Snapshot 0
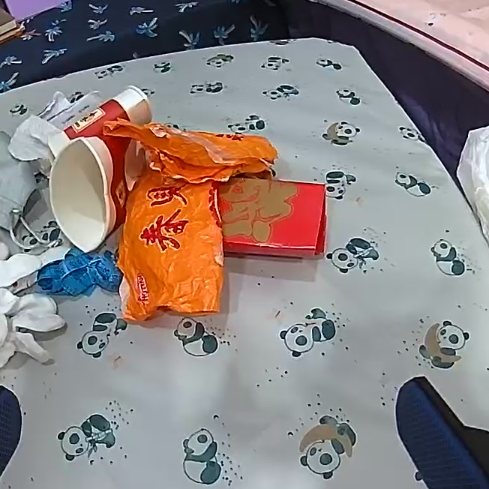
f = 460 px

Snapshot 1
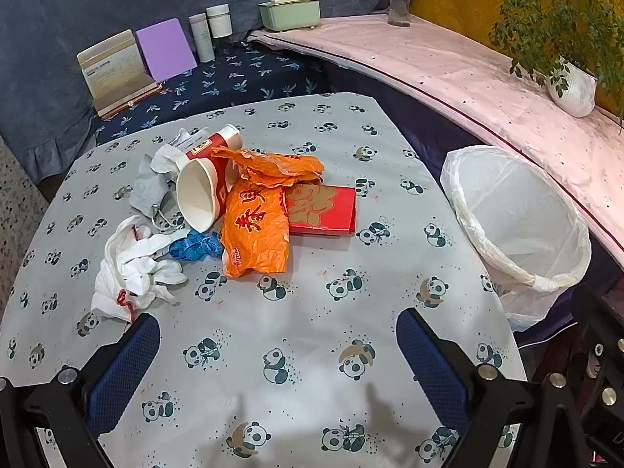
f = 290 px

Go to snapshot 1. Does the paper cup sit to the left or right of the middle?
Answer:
Left
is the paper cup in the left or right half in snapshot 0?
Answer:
Left
